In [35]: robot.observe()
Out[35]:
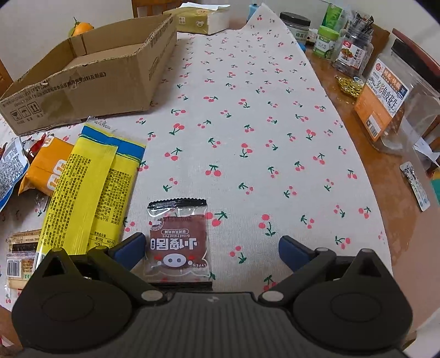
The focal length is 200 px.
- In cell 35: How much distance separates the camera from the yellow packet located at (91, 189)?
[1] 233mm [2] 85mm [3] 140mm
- 3
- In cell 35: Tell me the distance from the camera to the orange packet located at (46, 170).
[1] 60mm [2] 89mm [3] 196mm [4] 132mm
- 4
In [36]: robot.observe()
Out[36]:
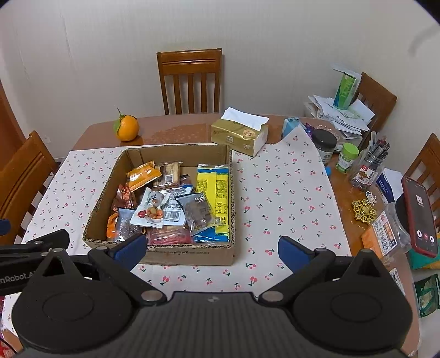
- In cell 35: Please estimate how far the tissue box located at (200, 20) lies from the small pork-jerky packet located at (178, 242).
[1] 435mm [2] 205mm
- 1
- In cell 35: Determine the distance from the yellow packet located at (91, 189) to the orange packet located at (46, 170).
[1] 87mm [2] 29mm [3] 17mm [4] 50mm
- 4
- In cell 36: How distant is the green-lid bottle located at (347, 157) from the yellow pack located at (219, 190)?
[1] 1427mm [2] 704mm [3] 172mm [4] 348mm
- 4
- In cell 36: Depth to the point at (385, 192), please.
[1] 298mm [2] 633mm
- 2
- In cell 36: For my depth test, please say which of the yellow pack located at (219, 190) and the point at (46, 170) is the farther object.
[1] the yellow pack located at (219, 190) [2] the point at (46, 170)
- 2
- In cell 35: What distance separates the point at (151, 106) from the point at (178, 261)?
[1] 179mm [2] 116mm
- 1
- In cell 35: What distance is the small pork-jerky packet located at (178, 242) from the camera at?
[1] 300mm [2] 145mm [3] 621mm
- 2
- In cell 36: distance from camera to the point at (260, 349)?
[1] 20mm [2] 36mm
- 2
